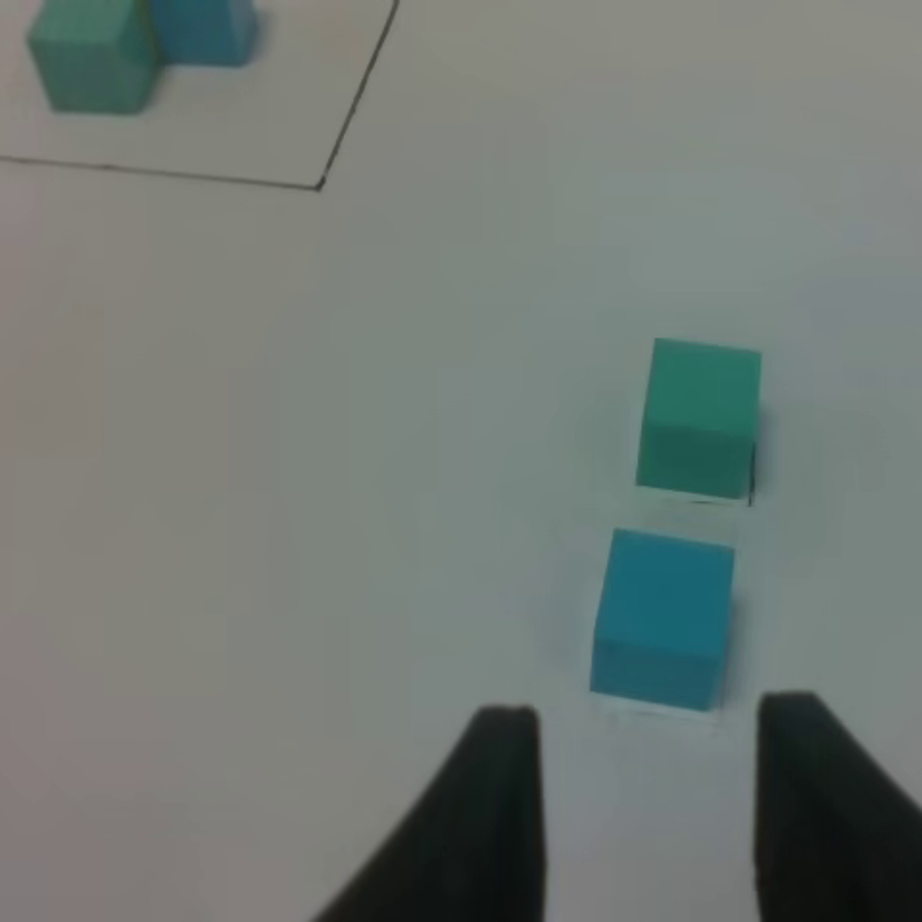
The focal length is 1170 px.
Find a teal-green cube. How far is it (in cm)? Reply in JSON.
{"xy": [702, 413], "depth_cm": 41.4}
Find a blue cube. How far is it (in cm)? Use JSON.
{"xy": [665, 617], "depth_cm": 36.4}
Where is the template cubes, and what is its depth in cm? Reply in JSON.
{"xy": [102, 54], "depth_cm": 55.0}
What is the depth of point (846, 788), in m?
0.10
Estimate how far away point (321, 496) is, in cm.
43.5
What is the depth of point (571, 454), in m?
0.45
